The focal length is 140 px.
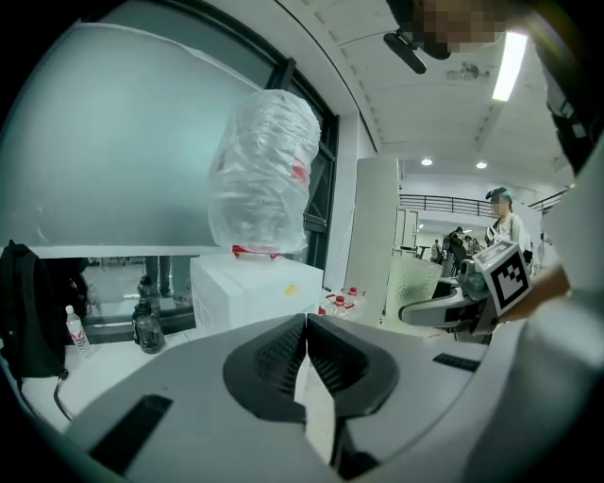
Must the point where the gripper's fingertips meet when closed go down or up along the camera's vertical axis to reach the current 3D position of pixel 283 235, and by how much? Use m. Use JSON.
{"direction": "up", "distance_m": 0.068}

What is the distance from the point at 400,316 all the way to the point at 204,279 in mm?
362

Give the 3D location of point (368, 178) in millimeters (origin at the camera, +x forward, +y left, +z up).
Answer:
(1329, -670, 654)

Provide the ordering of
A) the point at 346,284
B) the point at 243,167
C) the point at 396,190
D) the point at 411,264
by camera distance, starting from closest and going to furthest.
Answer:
the point at 411,264
the point at 243,167
the point at 396,190
the point at 346,284

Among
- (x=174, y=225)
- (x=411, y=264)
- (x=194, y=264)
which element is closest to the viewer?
(x=411, y=264)

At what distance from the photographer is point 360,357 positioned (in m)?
0.052

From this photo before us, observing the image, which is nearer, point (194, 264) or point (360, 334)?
point (360, 334)

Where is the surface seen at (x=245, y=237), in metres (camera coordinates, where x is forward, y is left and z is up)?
(0.274, 0.115, 0.009)

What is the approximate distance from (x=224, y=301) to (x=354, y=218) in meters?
1.418

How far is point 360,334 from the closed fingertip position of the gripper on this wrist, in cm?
4.7

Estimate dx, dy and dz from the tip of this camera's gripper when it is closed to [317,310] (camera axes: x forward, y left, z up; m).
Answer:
(0.326, -0.037, -0.171)

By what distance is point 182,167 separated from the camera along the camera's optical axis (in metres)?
0.563

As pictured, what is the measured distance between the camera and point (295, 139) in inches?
11.78

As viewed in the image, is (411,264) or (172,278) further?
(172,278)

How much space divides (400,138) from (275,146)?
2.980 metres

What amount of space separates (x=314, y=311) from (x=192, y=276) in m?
0.378

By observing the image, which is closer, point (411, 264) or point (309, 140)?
point (411, 264)

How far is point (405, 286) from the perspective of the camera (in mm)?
186

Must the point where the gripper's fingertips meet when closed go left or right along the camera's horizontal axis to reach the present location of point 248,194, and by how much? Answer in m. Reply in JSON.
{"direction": "left", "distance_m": 0.117}

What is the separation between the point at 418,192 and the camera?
5355 millimetres

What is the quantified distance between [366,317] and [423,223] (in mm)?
6761

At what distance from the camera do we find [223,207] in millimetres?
273

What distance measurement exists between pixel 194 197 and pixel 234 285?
71.1 centimetres

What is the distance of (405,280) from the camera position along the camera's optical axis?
18.9 centimetres

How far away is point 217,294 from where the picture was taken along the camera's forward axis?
0.222 metres

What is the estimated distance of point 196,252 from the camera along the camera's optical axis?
67.5 centimetres

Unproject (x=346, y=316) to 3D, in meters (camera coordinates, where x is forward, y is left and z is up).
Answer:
(0.956, -0.317, -0.549)
